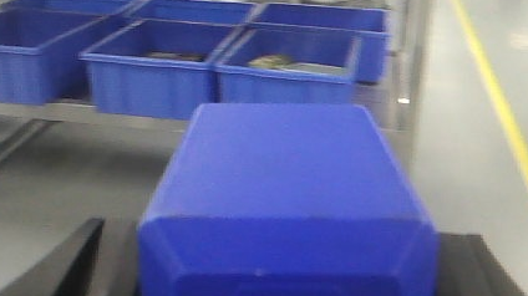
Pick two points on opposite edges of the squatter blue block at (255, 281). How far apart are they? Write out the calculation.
Actual size ~ 4.3 cm
Edges: (140, 281), (435, 281)
Apparent size = 435 - 140 = 295 px
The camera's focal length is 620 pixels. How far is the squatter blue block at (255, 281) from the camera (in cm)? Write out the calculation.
Depth = focal length * actual size / apparent size = 620 * 4.3 / 295 = 9.0 cm
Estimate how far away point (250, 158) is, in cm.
10.8
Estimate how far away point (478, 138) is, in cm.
242.3
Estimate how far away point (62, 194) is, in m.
1.96
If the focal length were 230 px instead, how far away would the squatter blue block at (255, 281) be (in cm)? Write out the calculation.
Depth = focal length * actual size / apparent size = 230 * 4.3 / 295 = 3.4 cm
